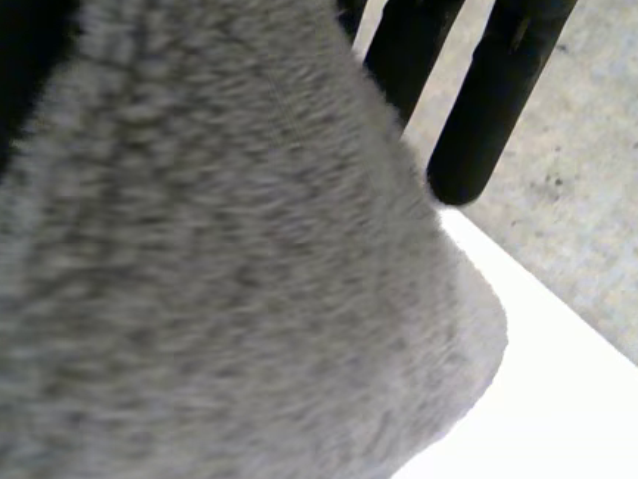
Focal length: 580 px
* **pixel [529, 385] compared to pixel [463, 53], nearer:** Pixel [529, 385].
* **pixel [622, 410] compared to pixel [612, 154], nearer:** Pixel [622, 410].
* **pixel [476, 2] depth:** 55.1 centimeters.
* **distance pixel [562, 143] to pixel [529, 385]:** 29.0 centimeters.
